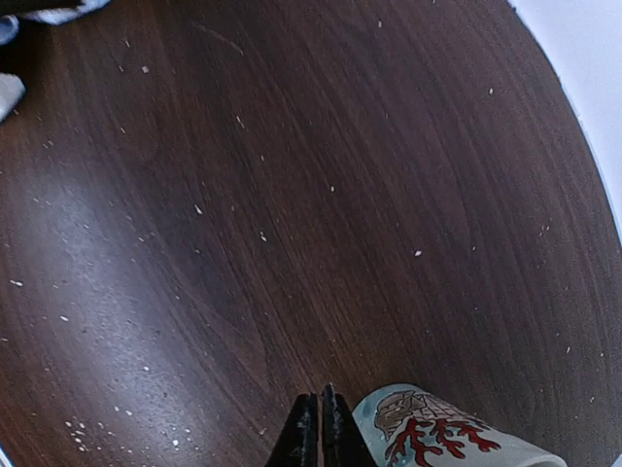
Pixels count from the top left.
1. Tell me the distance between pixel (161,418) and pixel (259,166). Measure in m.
0.19 metres
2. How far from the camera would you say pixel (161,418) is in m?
The depth is 0.19 metres.
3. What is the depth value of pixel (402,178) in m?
Around 0.24 metres.
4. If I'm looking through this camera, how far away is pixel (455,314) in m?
0.24 metres.
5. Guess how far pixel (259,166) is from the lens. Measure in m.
About 0.22 metres from the camera.
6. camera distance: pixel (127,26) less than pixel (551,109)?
Yes.
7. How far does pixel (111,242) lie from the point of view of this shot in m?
Approximately 0.20 metres.
